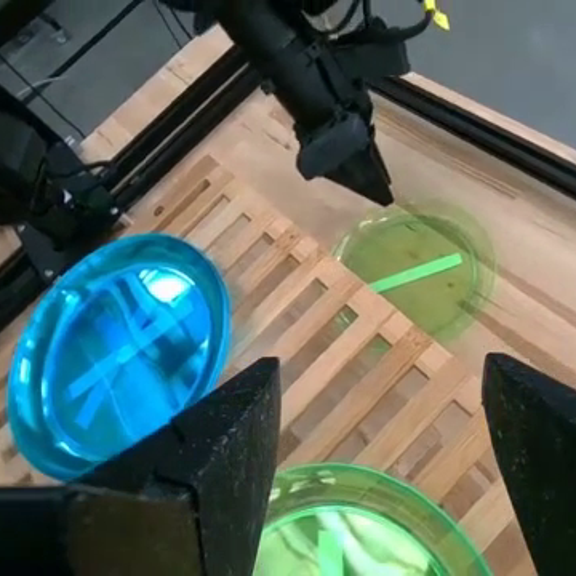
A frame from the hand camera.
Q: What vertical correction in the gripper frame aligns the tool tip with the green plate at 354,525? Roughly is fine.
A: down 0.13 meters
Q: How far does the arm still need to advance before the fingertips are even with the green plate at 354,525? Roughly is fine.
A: 0.09 meters
